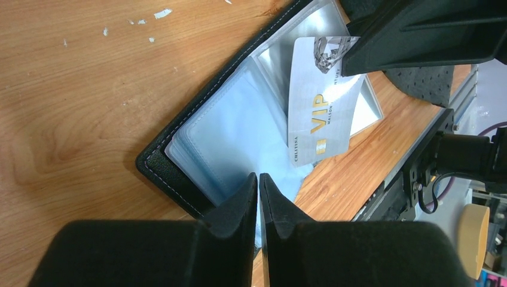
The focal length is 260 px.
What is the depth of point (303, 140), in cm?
17.2
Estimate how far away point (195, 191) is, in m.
0.129
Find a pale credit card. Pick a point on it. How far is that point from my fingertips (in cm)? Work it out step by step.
Where the fingertips would meet: pixel (256, 178), depth ~ 14.9 cm
Pale credit card: pixel (323, 92), depth ~ 16.5 cm
Forward = object depth - fingertip depth = 16.5 - 14.9 = 1.6 cm
Right of the fingertips ~ 4.2 cm
Down from the fingertips ~ -5.3 cm
Distance = sqrt(forward**2 + right**2 + down**2) = sqrt(1.6**2 + 4.2**2 + (-5.3)**2) = 6.9 cm
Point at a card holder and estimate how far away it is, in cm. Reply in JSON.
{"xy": [310, 18], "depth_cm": 15.8}
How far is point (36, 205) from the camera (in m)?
0.095
